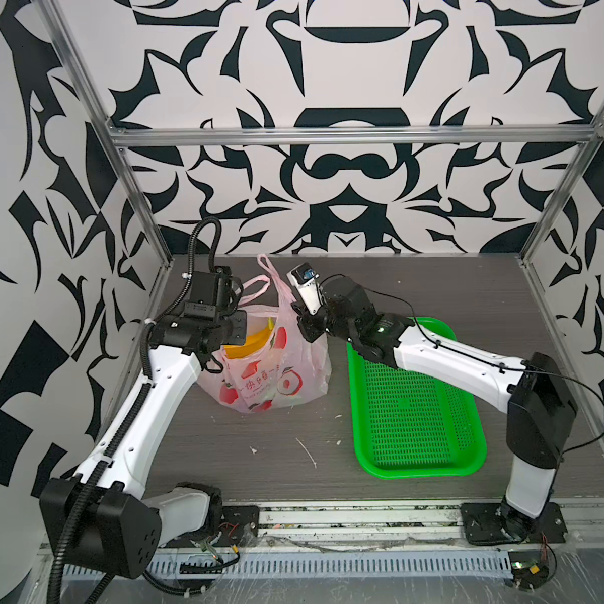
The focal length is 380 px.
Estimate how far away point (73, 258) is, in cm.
84.6
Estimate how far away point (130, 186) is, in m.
1.048
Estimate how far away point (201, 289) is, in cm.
59.3
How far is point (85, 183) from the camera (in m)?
0.892
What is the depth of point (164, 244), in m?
1.247
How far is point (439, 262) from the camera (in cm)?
125.1
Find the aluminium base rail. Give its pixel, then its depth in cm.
(318, 525), 76.6 cm
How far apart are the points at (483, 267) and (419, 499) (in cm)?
74.6
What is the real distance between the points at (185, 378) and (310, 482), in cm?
44.7
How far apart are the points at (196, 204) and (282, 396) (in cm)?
64.4
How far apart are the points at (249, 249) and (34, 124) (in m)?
0.643
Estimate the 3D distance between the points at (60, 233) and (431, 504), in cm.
96.1
